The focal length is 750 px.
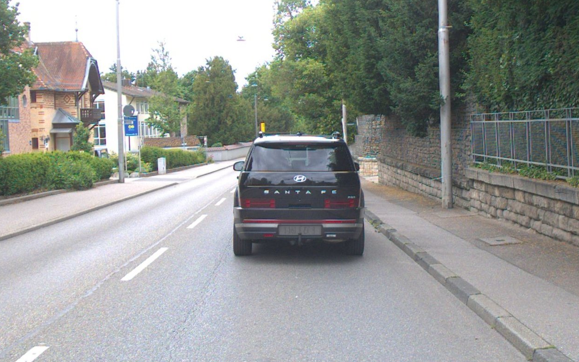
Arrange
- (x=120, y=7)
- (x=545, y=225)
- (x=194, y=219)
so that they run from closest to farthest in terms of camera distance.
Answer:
(x=545, y=225), (x=194, y=219), (x=120, y=7)

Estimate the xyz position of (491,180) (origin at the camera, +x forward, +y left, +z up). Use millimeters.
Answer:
(13992, -3781, 21)

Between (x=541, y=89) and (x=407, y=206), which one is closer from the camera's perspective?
(x=541, y=89)

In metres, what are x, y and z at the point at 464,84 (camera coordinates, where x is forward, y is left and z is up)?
(17.01, -4.01, 2.10)

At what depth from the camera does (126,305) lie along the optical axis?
7549 millimetres

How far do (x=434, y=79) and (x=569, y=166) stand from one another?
6119 mm

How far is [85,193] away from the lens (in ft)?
101

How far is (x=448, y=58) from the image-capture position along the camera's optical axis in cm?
1634

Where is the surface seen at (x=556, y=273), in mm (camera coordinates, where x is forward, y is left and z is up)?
(8353, -2972, -979)

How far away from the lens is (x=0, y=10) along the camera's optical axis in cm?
2280

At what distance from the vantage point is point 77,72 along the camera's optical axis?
64.6 m

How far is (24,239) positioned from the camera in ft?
49.7

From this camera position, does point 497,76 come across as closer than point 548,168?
No

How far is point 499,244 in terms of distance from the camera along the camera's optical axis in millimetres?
10904

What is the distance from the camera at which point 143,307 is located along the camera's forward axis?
24.7 ft

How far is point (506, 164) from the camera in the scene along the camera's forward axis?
13.5 meters

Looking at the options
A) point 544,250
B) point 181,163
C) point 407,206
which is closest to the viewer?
point 544,250

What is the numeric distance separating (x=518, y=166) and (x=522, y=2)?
2.77 meters

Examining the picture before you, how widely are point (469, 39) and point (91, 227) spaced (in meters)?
9.21

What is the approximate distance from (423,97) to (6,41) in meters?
13.5

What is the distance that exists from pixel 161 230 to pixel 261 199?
5.62m

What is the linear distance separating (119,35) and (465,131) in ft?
84.3

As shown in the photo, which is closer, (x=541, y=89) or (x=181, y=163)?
(x=541, y=89)
